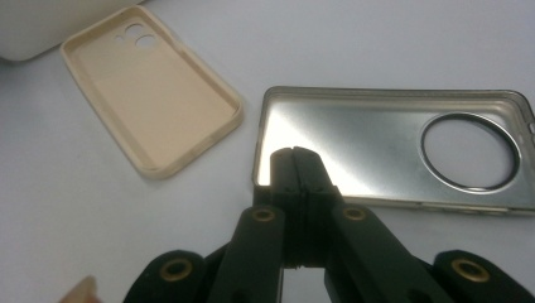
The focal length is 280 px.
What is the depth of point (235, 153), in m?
0.182
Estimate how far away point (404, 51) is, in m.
0.212
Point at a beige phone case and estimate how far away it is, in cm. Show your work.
Pixel: (168, 106)
Edge pixels: (102, 120), (192, 53)
Span in pixels = sqrt((192 - 102)**2 + (120 - 53)**2) = 112 px
True span ~ 8.6 cm
Distance from the camera = focal length * true span / span in pixels = 280 * 8.6 / 112 = 21.5 cm
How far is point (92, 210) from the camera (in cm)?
17.2
